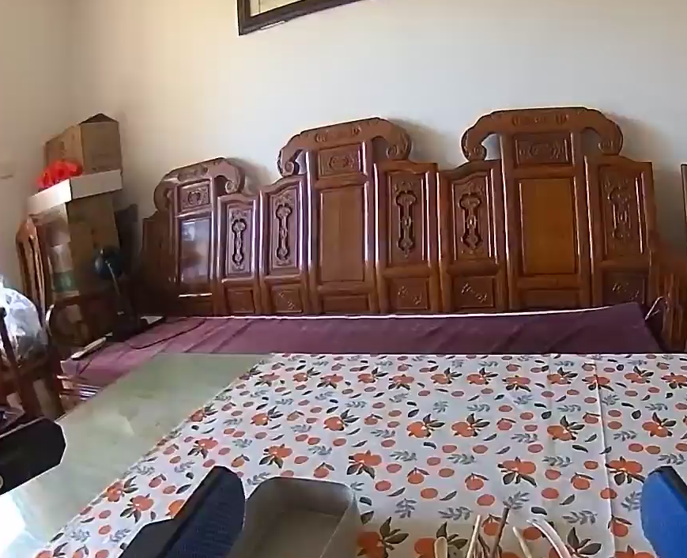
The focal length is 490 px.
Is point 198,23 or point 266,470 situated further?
point 198,23

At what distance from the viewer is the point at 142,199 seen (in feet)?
7.385

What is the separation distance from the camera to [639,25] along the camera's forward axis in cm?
122.4

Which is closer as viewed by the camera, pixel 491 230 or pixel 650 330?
pixel 650 330

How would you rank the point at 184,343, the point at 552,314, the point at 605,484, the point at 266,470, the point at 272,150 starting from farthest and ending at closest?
the point at 272,150 > the point at 184,343 > the point at 552,314 > the point at 266,470 > the point at 605,484

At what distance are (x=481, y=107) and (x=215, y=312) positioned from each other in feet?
4.283

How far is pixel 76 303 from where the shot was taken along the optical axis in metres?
1.848

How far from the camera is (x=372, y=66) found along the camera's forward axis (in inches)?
64.95

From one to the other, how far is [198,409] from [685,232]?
1.493 metres

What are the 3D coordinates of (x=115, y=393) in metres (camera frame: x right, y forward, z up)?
(-0.537, 1.019, -0.243)

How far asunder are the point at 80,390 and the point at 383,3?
180.9cm

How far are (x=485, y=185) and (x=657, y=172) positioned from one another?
0.578 meters

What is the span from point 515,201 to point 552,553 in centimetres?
124.8

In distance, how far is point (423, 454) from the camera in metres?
0.615

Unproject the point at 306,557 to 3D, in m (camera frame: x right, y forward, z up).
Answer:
(-0.051, 0.457, -0.291)

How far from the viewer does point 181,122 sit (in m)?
2.061

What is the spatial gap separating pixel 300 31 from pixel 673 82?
1.352 metres

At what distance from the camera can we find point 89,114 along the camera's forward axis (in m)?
2.327

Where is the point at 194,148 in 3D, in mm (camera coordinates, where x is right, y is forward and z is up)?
(-676, 2056, 585)

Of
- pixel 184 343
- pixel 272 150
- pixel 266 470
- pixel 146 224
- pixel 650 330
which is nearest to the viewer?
pixel 266 470

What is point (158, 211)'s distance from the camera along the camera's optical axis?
7.071 feet

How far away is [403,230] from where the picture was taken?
163.7cm

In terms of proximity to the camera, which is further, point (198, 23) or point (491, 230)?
point (198, 23)
